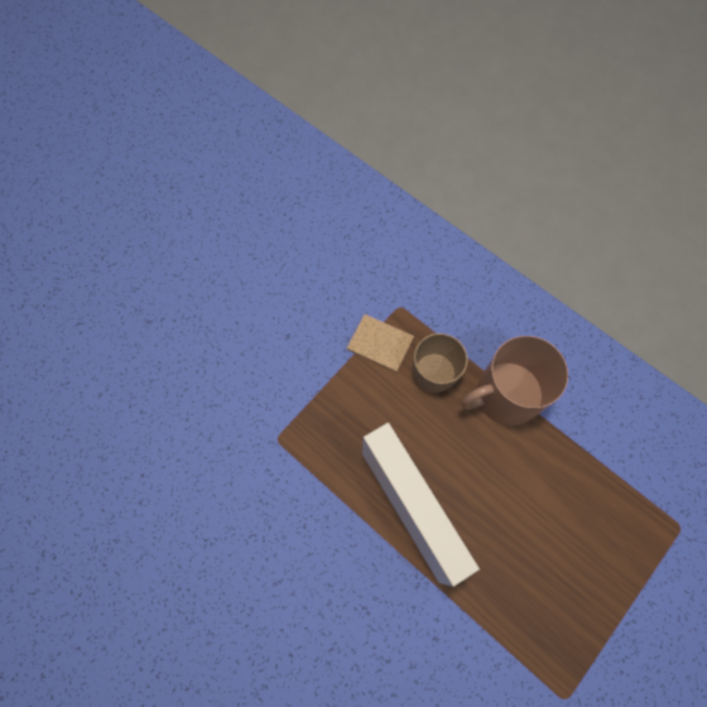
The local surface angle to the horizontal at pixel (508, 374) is 0°.
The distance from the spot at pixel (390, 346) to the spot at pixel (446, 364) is 7 cm.
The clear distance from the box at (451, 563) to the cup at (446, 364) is 7 cm.
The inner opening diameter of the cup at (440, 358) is 6 cm.
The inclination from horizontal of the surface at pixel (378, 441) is 0°.
